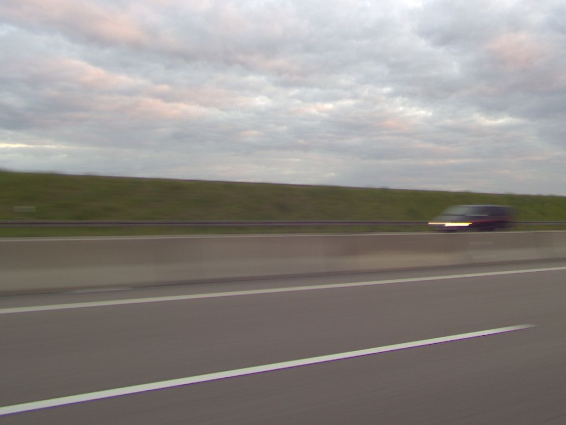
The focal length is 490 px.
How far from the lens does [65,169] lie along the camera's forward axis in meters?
32.4

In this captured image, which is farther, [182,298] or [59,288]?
[59,288]

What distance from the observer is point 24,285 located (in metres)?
7.99

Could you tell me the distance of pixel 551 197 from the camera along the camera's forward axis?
51.8 meters

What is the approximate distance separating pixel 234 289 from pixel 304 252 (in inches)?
87.6

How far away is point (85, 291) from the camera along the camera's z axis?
327 inches

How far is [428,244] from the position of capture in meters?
11.8

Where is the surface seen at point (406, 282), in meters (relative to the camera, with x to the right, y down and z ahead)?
(2.40, 1.31, 9.33)

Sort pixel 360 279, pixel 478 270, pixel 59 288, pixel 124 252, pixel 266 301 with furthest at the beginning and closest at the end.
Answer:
pixel 478 270 > pixel 360 279 > pixel 124 252 > pixel 59 288 > pixel 266 301

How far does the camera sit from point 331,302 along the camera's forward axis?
24.2ft

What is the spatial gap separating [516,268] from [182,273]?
7.95 m

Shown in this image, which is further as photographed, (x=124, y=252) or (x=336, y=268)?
(x=336, y=268)

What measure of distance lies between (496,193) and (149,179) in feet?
113

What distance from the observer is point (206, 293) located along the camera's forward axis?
26.5ft

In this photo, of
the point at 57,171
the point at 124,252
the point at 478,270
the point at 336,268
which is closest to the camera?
the point at 124,252

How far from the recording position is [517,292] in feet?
27.2

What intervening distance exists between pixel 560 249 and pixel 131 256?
39.4 feet

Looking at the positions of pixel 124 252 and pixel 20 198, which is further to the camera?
pixel 20 198

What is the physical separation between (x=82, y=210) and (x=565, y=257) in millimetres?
25501

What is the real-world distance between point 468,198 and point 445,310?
41664 millimetres

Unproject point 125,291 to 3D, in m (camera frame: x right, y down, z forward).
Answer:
(-2.61, 1.26, 8.39)

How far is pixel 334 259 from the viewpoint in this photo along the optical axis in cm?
1054

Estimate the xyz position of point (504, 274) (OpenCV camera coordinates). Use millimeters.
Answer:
(4932, 1326, 10515)
